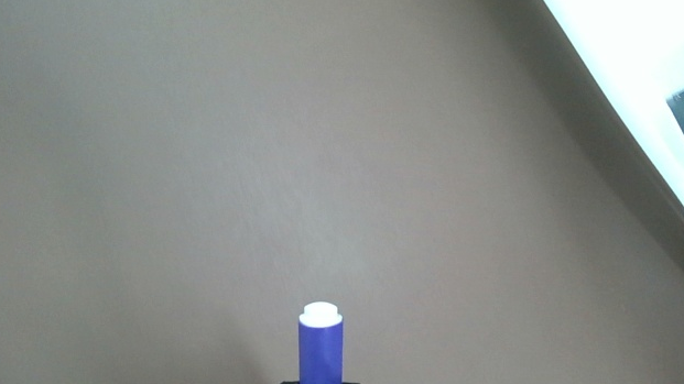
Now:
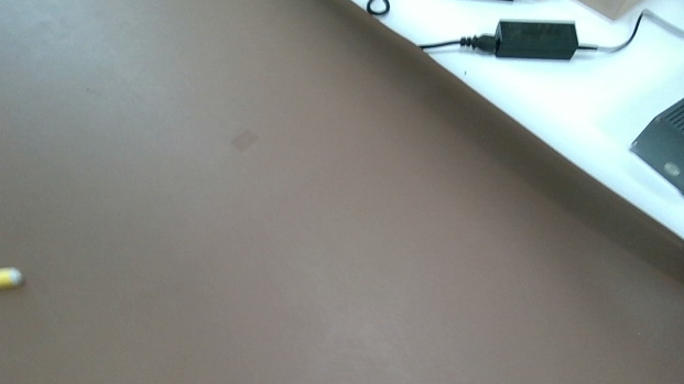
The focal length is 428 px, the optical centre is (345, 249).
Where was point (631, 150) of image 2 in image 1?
[670, 102]
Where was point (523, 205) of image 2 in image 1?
[551, 149]
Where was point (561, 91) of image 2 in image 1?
[621, 9]
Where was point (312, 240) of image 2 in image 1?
[302, 148]
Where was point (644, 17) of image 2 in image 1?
out of view
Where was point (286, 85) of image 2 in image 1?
out of view
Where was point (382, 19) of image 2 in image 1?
out of view
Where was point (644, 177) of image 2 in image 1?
[674, 140]
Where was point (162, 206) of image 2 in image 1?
[90, 56]
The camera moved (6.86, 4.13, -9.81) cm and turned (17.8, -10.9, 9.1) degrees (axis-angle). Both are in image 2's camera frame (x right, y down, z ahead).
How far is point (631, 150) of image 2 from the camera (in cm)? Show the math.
Match in image 1: (670, 102)
Lens distortion: small
With the camera's turn undone = (670, 102) rotated by (-17.8, 10.9, -9.1) degrees = (764, 168)
Disparity in x = 764 - 631 = 133 px
Pixels from centre = 764 - 345 = 419 px
Depth = (focal length · move right - pixels from centre · move ahead) / disparity = (428 · 6.86 - 419 · (-9.81)) / 133 = (2936.08 - (-4110.39)) / 133 = 7046.47 / 133 = 53.0 cm
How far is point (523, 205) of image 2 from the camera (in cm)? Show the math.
Match in image 1: (551, 149)
Lens distortion: small
With the camera's turn undone = (551, 149) rotated by (-17.8, 10.9, -9.1) degrees = (642, 240)
Disparity in x = 642 - 523 = 119 px
Pixels from centre = 642 - 345 = 297 px
Depth = (focal length · move right - pixels from centre · move ahead) / disparity = (428 · 6.86 - 297 · (-9.81)) / 119 = (2936.08 - (-2913.57)) / 119 = 5849.65 / 119 = 49.2 cm
